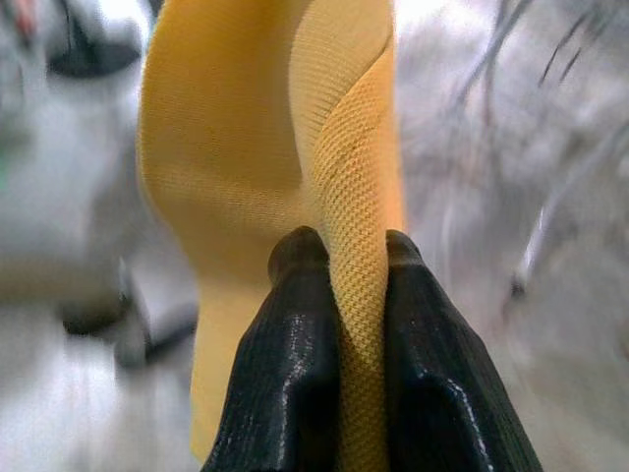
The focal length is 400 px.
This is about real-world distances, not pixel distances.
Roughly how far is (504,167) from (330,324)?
42.13 inches

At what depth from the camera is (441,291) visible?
6.3 cm

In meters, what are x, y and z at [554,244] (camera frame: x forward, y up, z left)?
(0.907, -0.027, -0.550)

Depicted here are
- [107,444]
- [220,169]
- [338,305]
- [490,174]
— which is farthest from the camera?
[490,174]

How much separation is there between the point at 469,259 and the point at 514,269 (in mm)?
102

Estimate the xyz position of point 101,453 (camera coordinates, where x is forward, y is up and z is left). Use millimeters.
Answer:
(734, -409, 394)

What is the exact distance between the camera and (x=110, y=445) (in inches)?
29.08

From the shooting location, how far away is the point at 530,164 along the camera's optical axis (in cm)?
100.8

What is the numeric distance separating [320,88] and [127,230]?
97.5 centimetres

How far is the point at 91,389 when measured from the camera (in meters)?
0.78

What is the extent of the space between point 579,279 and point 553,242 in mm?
96

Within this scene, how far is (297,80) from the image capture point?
0.07 m

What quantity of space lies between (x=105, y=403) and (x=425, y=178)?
84.8 cm

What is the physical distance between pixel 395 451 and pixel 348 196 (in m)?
0.04

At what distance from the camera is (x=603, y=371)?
32.54 inches

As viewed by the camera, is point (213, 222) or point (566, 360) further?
point (566, 360)

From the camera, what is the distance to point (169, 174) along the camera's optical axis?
0.332 ft

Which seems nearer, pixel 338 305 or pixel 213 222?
pixel 338 305

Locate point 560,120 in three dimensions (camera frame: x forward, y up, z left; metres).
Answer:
(1.082, 0.307, -0.672)

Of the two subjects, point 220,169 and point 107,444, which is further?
point 107,444

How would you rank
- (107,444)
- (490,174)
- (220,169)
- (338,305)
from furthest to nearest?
(490,174) > (107,444) > (220,169) > (338,305)

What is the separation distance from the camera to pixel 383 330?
0.06 meters

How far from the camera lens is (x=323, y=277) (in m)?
0.07
